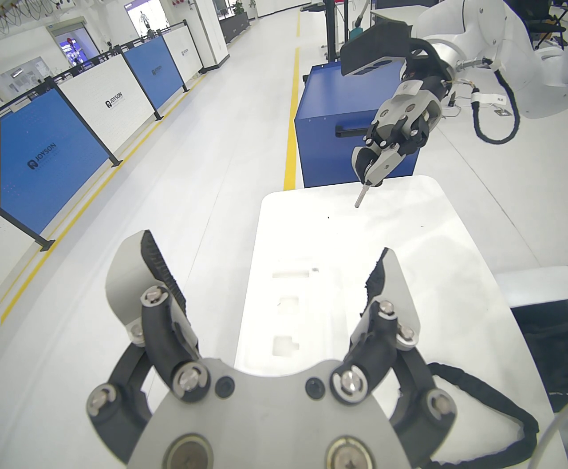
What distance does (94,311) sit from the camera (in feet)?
4.718

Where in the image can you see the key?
[361,196]

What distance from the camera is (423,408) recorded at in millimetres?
60

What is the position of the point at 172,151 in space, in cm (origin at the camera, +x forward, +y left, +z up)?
(273.7, 130.1, 113.8)

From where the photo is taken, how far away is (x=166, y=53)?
12.695 feet

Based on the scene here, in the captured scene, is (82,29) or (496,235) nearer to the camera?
(496,235)

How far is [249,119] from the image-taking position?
2799 millimetres

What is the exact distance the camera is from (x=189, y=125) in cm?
316.3

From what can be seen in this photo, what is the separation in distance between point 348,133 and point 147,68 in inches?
177.64

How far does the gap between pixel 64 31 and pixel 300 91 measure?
192.58 inches

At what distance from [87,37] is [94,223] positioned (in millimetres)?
4944

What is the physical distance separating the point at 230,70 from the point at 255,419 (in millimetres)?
6077

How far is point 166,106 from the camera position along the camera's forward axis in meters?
4.057

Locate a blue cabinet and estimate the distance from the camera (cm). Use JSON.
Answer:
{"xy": [329, 119], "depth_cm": 67.2}

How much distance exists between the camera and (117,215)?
6.966 feet

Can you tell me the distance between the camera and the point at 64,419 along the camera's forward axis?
1034 millimetres

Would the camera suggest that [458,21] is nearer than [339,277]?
Yes

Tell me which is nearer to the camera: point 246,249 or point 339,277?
point 339,277

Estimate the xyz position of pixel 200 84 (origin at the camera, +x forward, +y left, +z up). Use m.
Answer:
(4.579, 1.590, 3.433)
